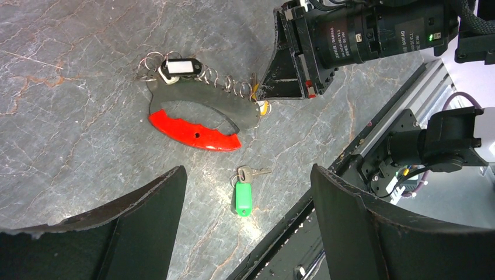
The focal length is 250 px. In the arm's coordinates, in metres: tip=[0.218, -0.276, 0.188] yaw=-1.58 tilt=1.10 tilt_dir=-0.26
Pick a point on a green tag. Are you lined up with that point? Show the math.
Green tag: pixel (243, 188)
Spot straight below the gripper: (185, 177)
Offset right in the image ~ 0.075 m
Offset up in the image ~ -0.013 m
Image right, in the arm's axes = (cos(yaw), sin(yaw)) = (cos(-1.58), sin(-1.58)) = (-0.009, -1.000)
Image up, in the arm's axes = (-sin(yaw), cos(yaw)) = (1.000, -0.009)
Move = offset right * image right + offset up * image up = 0.075 * (-0.009, -1.000) + (-0.013) * (1.000, -0.009) = (-0.014, -0.075) m
Target = tip + move = (0.218, -0.276) + (-0.014, -0.075) = (0.204, -0.351) m
Length of the move = sqrt((-0.014)**2 + (-0.075)**2) = 0.076 m
Lined up (within 0.02 m)? 0.076 >= 0.02, so no
